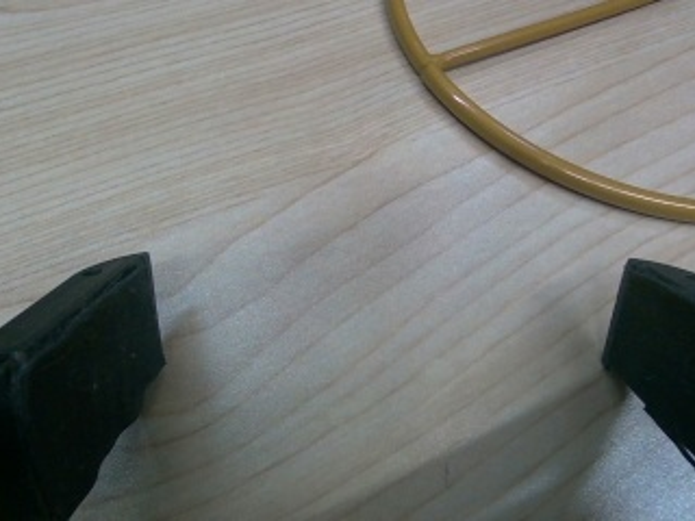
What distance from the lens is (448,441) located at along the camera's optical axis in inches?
3.91

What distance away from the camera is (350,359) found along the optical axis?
10.8 centimetres

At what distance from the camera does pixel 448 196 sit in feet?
0.412

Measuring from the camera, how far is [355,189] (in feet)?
0.403

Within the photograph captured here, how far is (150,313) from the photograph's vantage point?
8.5 cm

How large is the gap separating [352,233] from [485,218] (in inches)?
1.38

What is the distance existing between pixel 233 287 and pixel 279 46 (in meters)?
0.079

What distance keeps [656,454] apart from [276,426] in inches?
3.07

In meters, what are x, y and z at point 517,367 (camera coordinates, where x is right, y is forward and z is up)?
(0.038, 0.106, -0.024)

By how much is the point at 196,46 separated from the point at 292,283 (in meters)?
0.085

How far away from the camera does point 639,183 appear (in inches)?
4.94

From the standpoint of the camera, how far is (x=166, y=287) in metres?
0.112

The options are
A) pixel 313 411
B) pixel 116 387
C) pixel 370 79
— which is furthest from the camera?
pixel 370 79

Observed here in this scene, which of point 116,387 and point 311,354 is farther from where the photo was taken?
point 311,354

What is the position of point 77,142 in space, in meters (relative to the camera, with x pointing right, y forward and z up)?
(-0.074, 0.126, 0.032)

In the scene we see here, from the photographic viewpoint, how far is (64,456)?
2.49 inches

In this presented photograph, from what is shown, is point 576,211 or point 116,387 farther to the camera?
point 576,211
